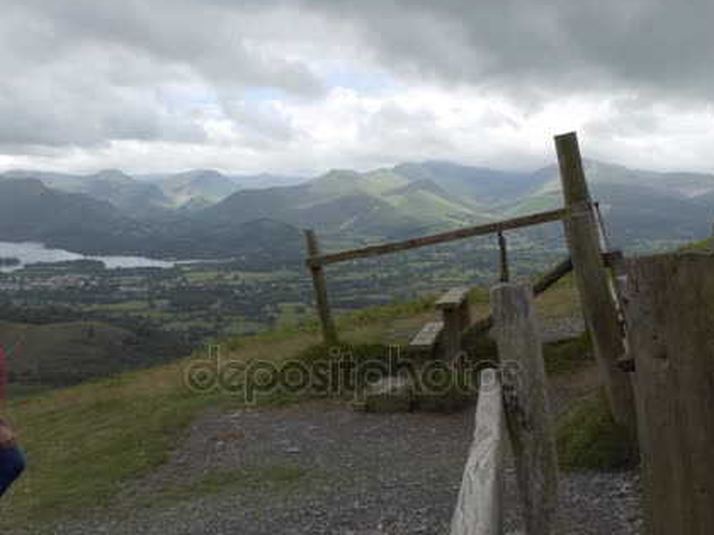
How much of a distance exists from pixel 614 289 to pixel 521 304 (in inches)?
140

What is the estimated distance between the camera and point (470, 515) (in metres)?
2.42

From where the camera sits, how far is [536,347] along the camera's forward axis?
3176 millimetres

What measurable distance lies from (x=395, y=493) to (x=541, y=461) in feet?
10.7

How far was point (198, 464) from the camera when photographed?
8345mm

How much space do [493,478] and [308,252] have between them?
7.26 meters

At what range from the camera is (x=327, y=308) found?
391 inches

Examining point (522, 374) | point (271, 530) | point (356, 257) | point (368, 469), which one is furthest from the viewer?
point (356, 257)

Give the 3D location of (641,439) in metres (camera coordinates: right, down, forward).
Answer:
(1.05, 0.63, 2.42)

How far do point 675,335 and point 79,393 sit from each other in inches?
649

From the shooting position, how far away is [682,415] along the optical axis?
2.31 meters

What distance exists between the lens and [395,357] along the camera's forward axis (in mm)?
9915

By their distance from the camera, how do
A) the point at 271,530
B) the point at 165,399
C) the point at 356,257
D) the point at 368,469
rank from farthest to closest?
1. the point at 165,399
2. the point at 356,257
3. the point at 368,469
4. the point at 271,530

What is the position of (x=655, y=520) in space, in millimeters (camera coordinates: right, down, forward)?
(1097, 932, 2418)

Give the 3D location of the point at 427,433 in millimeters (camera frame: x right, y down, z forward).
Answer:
(874, 2067, 8142)

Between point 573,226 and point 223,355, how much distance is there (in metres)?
10.2

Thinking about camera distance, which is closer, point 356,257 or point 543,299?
point 356,257

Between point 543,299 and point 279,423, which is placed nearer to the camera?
point 279,423

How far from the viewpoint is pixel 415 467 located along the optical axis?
7012mm

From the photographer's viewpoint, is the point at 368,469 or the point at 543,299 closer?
the point at 368,469

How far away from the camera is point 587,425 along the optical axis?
6.31m

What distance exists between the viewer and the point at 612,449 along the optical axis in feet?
19.5

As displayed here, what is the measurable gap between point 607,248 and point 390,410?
3895mm
